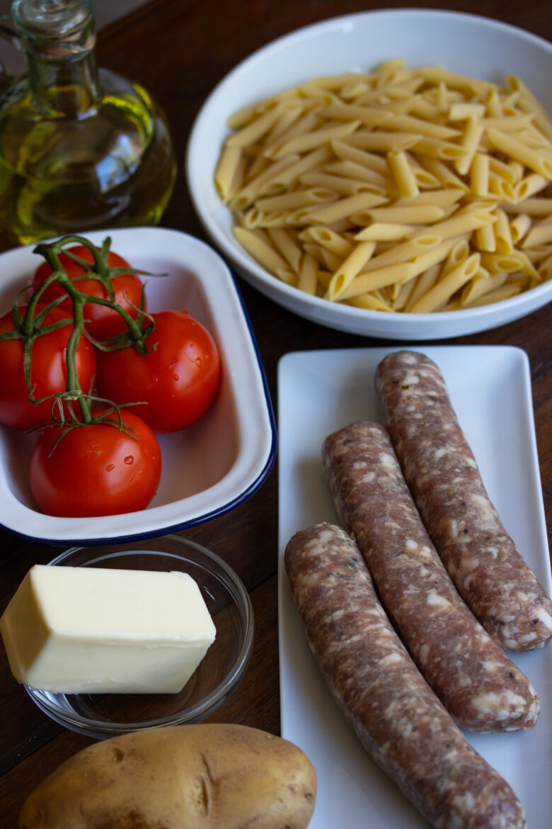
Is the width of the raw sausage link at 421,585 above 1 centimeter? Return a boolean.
True

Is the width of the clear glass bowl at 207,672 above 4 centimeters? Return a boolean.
True

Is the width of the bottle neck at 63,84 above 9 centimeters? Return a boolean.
False

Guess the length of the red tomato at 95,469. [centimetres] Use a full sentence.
The longest visible dimension of the red tomato at 95,469 is 5.9 centimeters.

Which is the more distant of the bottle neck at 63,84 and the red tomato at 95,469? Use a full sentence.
Comparing the red tomato at 95,469 and the bottle neck at 63,84, the more distant object is the bottle neck.

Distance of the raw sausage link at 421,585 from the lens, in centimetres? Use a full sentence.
Measured from the camera, the raw sausage link at 421,585 is 52.1 centimeters away.

